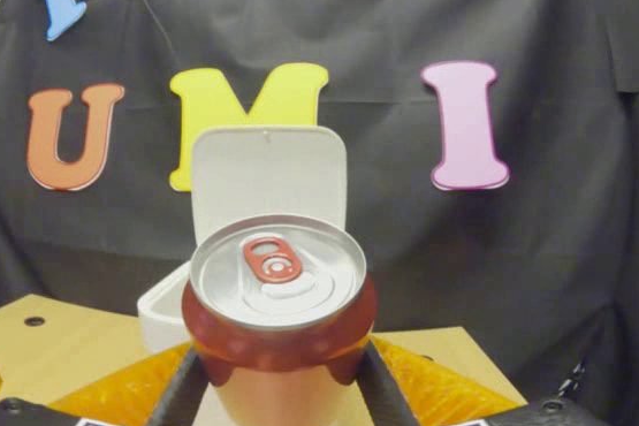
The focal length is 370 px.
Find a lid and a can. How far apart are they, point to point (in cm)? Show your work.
Lid: pixel (268, 172), depth ≈ 44.8 cm
Can: pixel (279, 310), depth ≈ 9.5 cm
Difference in the image plane ≈ 5.7 cm
Depth difference = 44.8 − 9.5 = 35.3 cm
Distance = √(difference in the image plane² + depth difference²) = √(5.7² + 35.3²) = 35.8 cm
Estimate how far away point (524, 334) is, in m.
0.666
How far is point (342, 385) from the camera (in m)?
0.115
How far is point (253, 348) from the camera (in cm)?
9.4
